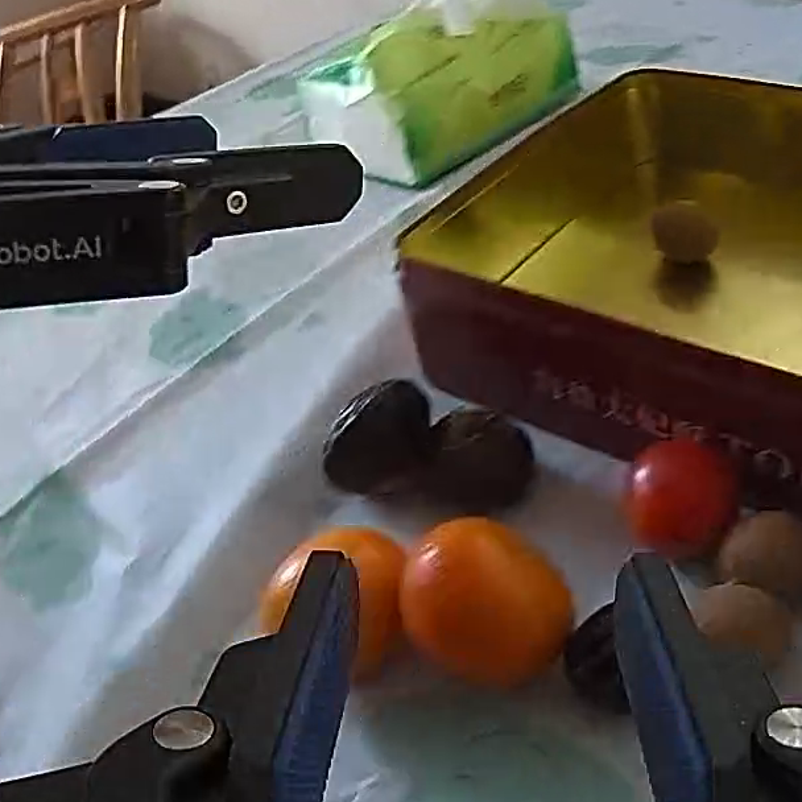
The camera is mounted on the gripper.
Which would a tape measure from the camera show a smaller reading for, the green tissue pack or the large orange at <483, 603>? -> the large orange
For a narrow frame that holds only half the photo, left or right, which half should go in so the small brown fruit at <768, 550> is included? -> right
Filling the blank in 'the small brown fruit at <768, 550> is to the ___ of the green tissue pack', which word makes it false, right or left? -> left
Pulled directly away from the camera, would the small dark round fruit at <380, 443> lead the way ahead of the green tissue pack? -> no
